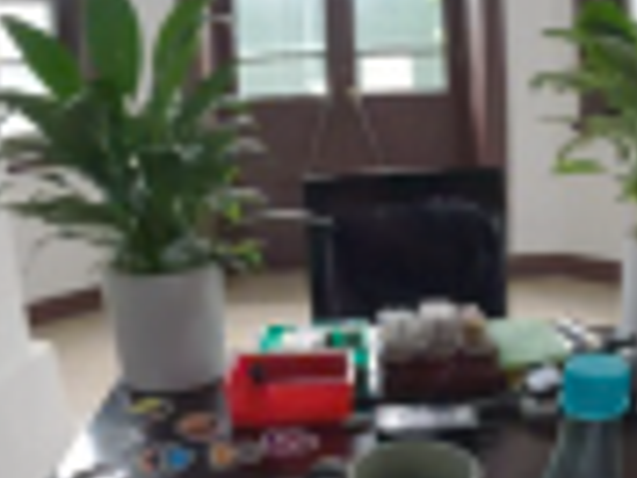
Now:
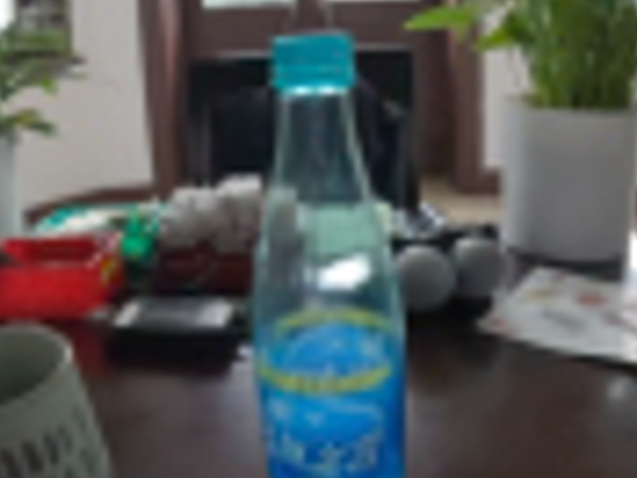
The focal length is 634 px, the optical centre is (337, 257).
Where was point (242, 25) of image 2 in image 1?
[278, 118]
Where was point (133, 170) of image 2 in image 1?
hidden
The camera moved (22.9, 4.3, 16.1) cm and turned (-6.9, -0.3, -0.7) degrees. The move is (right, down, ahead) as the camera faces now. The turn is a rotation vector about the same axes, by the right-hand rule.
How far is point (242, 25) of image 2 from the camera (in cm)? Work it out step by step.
Same point in image 1: (278, 118)
Lens distortion: too large to triangulate
Estimated depth ≈ 359.2 cm
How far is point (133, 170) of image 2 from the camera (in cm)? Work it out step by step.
Same point in image 1: hidden, so can't triangulate
Estimated depth ≈ 353.0 cm
